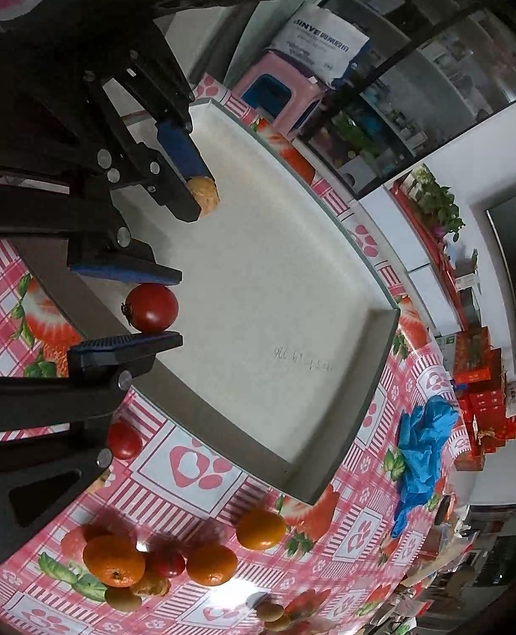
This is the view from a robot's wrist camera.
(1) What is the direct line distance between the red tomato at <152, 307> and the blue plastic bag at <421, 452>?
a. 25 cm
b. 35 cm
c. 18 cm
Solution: b. 35 cm
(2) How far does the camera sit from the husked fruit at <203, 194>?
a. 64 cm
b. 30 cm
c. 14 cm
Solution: c. 14 cm
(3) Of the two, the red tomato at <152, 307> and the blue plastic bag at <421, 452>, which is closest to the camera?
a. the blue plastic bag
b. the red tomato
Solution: b. the red tomato
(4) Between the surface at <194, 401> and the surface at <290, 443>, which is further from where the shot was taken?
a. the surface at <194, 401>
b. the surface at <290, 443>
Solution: b. the surface at <290, 443>
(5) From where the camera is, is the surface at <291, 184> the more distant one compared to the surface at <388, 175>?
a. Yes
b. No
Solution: b. No
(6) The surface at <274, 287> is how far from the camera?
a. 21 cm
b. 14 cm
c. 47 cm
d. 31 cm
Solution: a. 21 cm
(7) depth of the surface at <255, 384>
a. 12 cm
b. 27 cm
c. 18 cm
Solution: c. 18 cm
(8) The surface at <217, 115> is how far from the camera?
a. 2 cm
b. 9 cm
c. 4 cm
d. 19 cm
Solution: d. 19 cm
